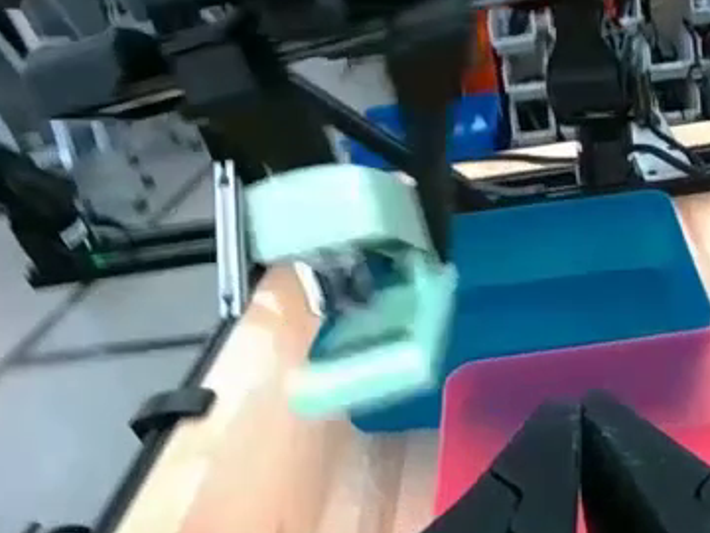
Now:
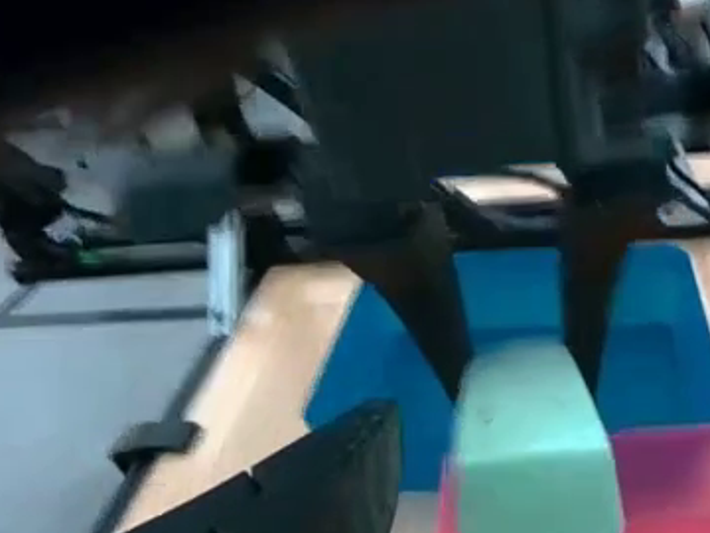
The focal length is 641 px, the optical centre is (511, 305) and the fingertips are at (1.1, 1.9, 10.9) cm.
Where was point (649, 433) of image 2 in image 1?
[635, 342]
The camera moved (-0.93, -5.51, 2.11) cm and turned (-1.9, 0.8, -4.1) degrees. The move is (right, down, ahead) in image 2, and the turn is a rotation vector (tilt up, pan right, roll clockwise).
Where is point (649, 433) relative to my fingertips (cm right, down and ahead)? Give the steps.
In image 1: (635, 342)
Lens distortion: small
Without the rotation = (635, 342) rotated by (1.9, -0.8, 4.1) degrees = (623, 329)
Parallax in y = 329 - 433 = -104 px
Pixels from centre = 329 - 305 = 24 px
Depth = (focal length * move down - pixels from centre * move ahead) / parallax = (641 * (-5.51) - 24 * 2.11) / (-104) = (-3531.91 - 50.64) / (-104) = -3582.55 / (-104) = 34.4 cm
Right of the camera = (x - centre x) * depth / focal length = (649 - 511) * 34.4 / 641 = 7.4 cm
Down from the camera = (y - centre y) * depth / focal length = (433 - 305) * 34.4 / 641 = 6.9 cm
From the fingertips = (right, down, depth) - fingertips = (7.4, 6.9, 34.4) - (1.1, 1.9, 10.9) = (6.3, 5.0, 23.5) cm
Is that point where the fingertips would close? no
